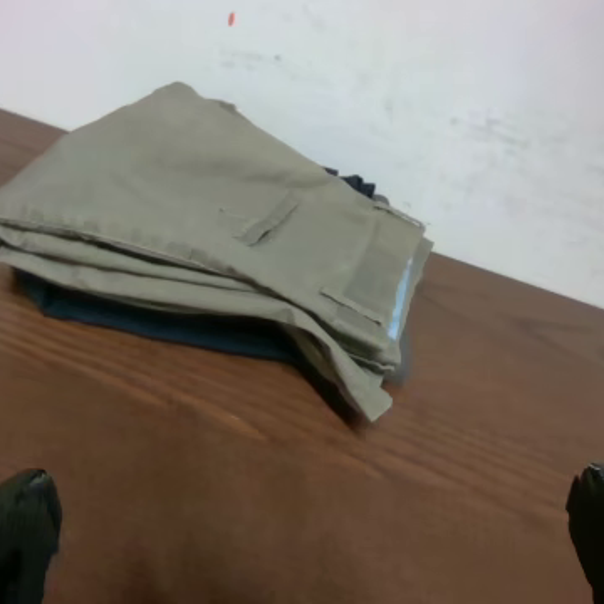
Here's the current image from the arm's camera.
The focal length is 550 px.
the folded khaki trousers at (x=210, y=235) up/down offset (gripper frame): 40 mm down
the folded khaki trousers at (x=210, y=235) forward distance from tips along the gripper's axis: 253 mm
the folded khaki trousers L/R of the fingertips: left
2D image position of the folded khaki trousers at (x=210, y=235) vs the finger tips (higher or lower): higher
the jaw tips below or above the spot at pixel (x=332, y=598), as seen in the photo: above
